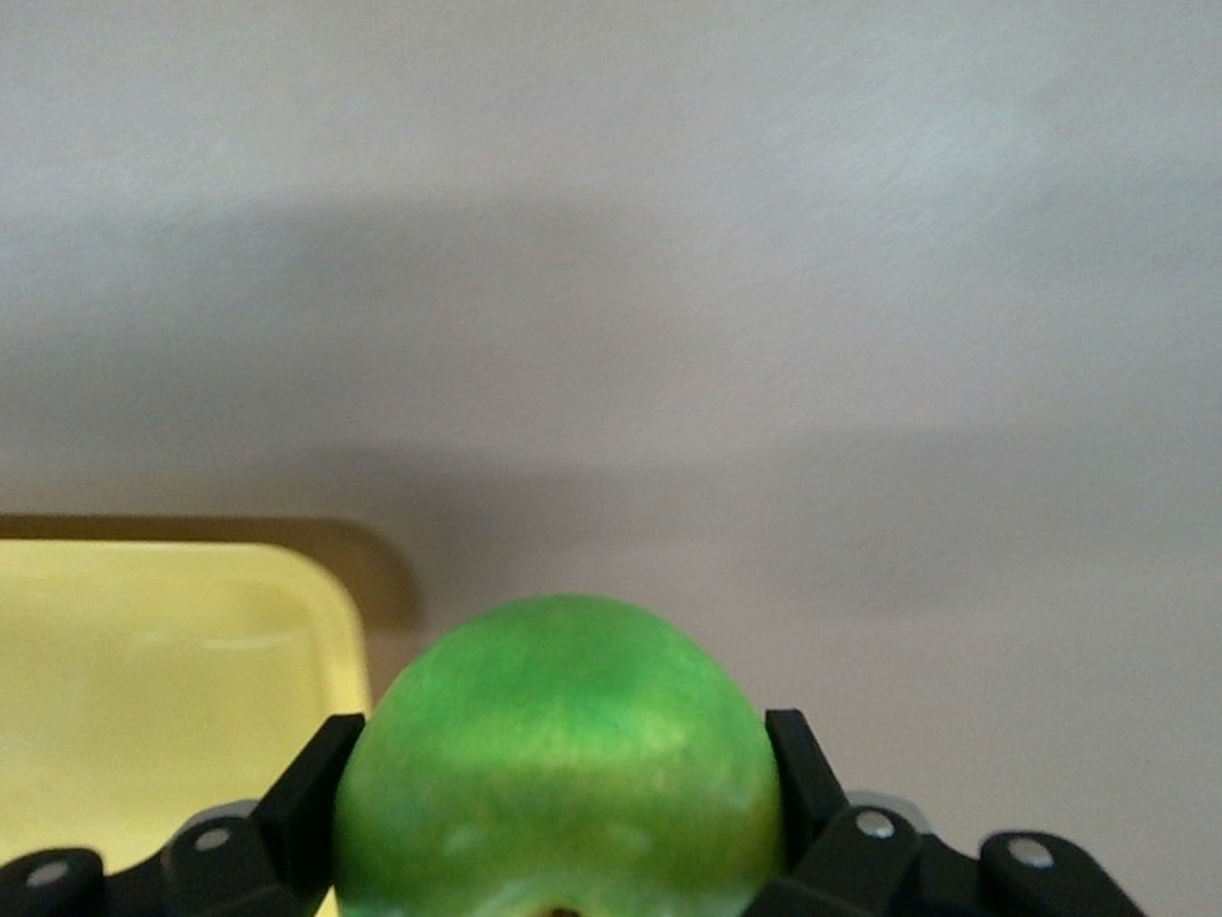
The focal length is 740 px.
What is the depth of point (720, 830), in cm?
11.3
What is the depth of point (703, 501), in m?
0.296
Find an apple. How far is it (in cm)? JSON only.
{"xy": [562, 763], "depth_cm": 11.0}
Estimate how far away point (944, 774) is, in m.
0.343
